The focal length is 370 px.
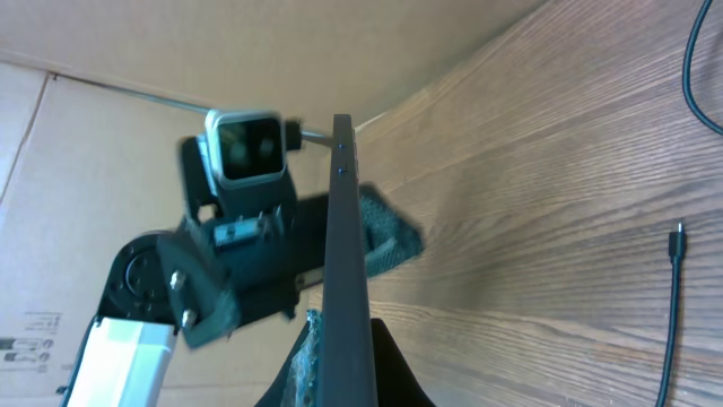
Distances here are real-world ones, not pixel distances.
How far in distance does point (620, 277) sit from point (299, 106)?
2.215ft

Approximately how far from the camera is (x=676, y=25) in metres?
0.319

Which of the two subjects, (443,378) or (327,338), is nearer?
(327,338)

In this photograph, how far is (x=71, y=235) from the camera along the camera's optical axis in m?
0.827

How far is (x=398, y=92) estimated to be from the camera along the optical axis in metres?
0.698

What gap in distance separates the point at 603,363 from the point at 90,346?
0.421m

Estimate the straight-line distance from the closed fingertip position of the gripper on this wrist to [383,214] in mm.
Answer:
133

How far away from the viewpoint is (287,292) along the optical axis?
239 millimetres

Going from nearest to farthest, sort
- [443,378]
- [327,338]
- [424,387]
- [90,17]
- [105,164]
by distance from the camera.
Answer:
[327,338]
[443,378]
[424,387]
[90,17]
[105,164]

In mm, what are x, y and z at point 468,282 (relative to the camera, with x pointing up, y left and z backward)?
(-108, -148, -492)

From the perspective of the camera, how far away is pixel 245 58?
660 mm

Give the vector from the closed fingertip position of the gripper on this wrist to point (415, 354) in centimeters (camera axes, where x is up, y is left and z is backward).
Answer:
(-20.2, -8.8, -47.3)

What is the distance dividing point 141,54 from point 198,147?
56.2 cm

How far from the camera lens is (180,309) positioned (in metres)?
0.198

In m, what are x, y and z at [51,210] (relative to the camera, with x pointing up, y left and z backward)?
(-0.021, 0.694, -0.820)

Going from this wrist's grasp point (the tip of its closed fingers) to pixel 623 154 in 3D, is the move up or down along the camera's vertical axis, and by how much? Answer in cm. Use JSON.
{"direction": "up", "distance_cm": 7.9}

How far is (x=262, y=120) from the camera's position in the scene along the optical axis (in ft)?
0.743

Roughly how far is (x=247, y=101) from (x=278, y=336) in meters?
0.593

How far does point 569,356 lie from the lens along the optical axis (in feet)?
1.179

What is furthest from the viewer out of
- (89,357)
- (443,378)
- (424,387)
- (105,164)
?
(105,164)

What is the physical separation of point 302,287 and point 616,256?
28.8 centimetres

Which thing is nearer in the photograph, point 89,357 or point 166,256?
point 166,256

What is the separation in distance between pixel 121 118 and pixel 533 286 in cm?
97.8

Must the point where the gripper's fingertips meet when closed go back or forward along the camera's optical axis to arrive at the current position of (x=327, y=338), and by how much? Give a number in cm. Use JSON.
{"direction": "back", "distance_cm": 3.0}

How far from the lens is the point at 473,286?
1.579ft

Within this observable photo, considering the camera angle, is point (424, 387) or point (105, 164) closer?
point (424, 387)

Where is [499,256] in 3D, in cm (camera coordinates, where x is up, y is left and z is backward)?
(-6.7, -17.5, -45.3)
